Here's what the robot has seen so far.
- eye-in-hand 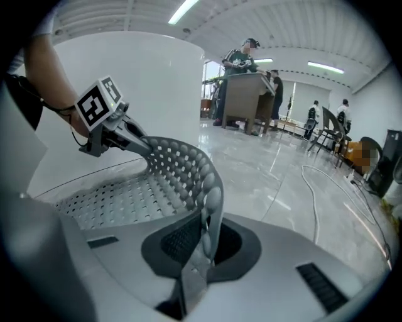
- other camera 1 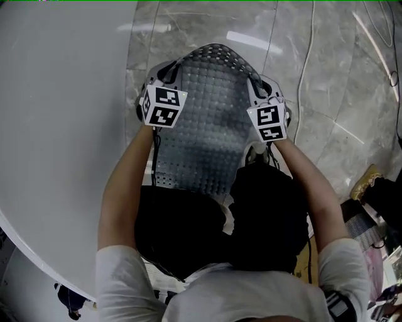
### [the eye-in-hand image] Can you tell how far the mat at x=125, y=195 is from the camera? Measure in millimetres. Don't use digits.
two hundred thirteen millimetres

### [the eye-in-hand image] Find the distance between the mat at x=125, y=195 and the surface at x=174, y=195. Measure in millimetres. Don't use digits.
one hundred forty-eight millimetres

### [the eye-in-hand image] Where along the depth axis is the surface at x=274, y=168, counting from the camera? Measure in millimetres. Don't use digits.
four hundred three millimetres

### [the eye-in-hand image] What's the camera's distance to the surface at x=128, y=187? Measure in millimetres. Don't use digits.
two hundred thirty-nine millimetres

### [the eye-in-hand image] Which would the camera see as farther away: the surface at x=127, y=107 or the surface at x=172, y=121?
the surface at x=172, y=121

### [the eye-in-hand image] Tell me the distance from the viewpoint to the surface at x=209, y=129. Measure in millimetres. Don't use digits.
one thousand one hundred seventy-two millimetres

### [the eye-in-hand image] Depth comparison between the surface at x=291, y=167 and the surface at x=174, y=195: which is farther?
the surface at x=291, y=167

